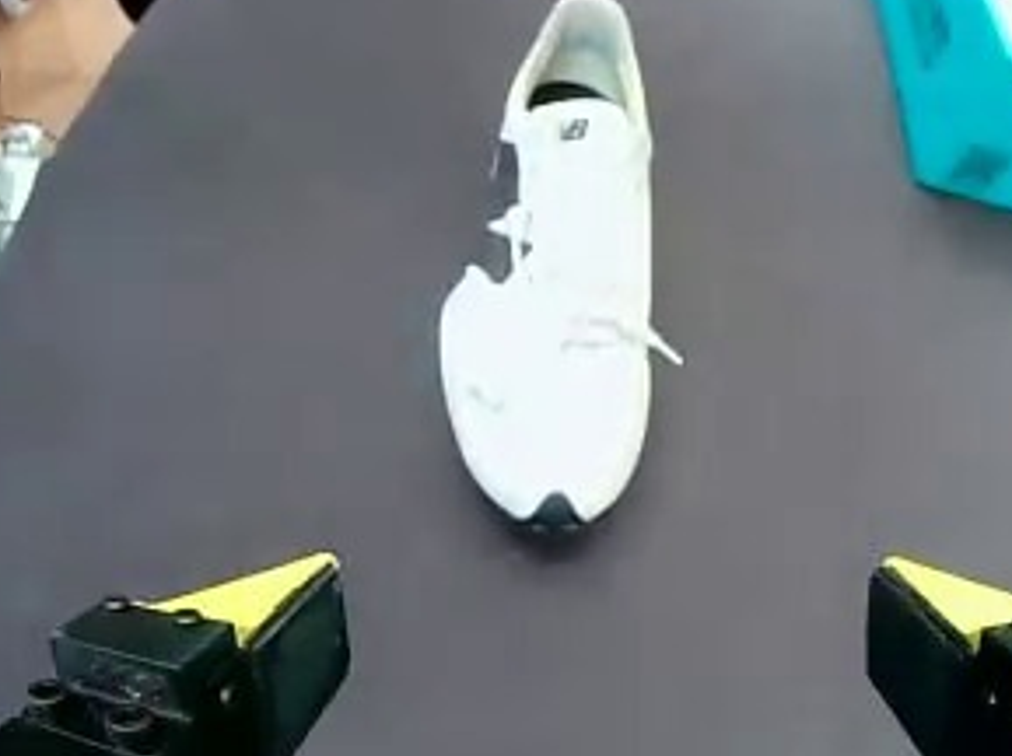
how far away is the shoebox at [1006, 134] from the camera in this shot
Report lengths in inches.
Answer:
About 18.5 inches
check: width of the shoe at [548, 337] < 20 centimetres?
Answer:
Yes
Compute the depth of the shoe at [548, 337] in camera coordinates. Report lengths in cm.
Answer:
About 33.9 centimetres
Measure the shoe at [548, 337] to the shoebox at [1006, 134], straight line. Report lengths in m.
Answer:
About 0.368 metres
